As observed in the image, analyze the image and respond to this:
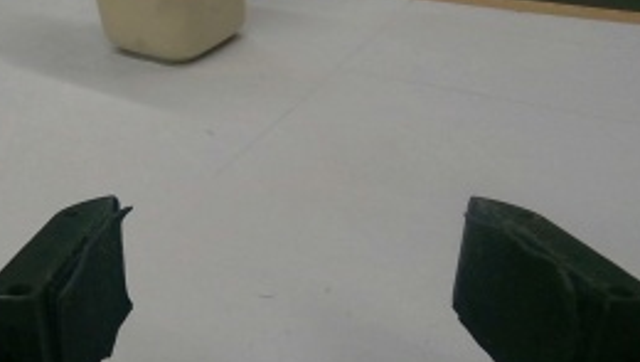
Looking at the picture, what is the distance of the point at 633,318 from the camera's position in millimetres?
71

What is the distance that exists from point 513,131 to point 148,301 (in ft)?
0.632

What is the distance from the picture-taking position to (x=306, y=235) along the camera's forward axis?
0.210m

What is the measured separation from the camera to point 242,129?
0.275 meters

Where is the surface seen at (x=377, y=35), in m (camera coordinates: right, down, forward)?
(0.038, -0.098, 0.380)

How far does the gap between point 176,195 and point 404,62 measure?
180 mm

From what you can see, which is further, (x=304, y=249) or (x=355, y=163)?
(x=355, y=163)

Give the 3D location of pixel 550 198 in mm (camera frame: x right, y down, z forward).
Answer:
(93, 8, 233)

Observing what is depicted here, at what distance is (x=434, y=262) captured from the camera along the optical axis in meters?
0.200

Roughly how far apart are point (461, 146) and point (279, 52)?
147 mm

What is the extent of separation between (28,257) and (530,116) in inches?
10.44

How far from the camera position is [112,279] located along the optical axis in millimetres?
88

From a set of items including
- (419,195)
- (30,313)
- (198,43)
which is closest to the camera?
(30,313)

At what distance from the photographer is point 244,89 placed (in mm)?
312

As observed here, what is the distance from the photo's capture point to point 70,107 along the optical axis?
293 mm

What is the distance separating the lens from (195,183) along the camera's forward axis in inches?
9.28

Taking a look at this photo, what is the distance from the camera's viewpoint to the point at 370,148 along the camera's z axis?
263mm

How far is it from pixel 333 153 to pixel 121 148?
0.343 feet

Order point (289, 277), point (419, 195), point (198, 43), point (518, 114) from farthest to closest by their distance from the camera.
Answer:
1. point (198, 43)
2. point (518, 114)
3. point (419, 195)
4. point (289, 277)

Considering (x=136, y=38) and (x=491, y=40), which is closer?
(x=136, y=38)

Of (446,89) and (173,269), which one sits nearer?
(173,269)

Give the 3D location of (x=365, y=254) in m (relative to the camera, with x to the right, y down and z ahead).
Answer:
(0.016, 0.028, 0.202)

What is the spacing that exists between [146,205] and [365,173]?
0.098 meters
